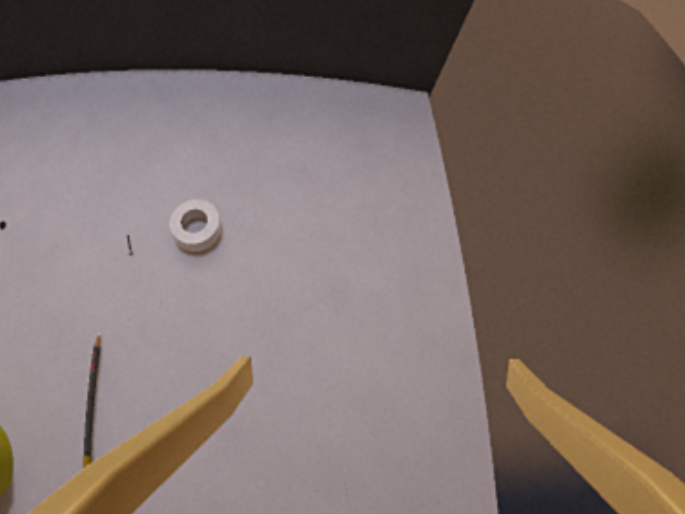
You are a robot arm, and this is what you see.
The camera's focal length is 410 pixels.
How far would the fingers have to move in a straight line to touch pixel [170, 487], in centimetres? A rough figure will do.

Around 31cm

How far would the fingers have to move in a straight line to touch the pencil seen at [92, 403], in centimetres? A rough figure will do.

Around 35cm

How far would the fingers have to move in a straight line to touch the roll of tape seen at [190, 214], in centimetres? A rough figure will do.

Around 37cm

